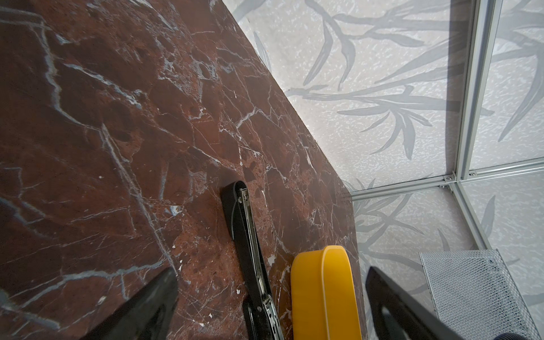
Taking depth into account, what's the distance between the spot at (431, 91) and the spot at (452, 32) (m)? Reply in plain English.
0.135 m
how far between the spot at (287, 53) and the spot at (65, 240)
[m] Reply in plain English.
About 0.478 m.
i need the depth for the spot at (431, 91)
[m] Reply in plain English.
It's about 0.493 m away.
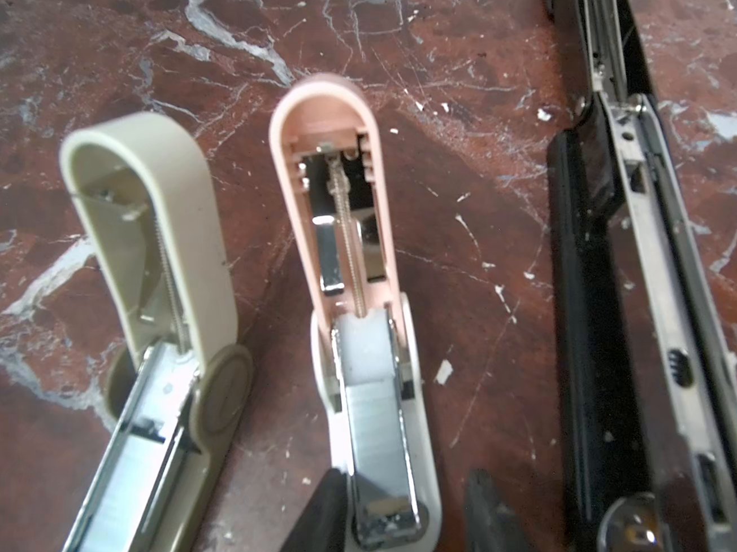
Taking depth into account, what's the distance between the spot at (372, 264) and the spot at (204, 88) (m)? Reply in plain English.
0.138 m
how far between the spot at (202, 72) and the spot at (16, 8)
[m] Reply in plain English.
About 0.124 m.
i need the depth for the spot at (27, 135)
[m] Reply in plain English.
It's about 0.181 m away.
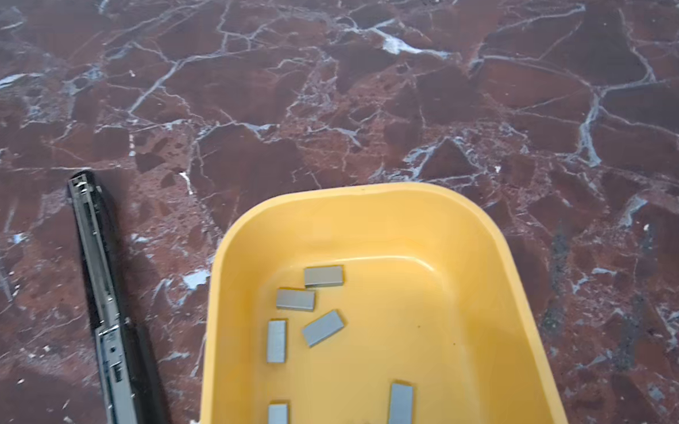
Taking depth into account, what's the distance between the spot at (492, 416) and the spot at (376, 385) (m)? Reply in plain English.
0.065 m
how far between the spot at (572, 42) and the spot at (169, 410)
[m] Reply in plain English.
About 0.458 m.
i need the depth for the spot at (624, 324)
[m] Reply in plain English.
It's about 0.271 m away.
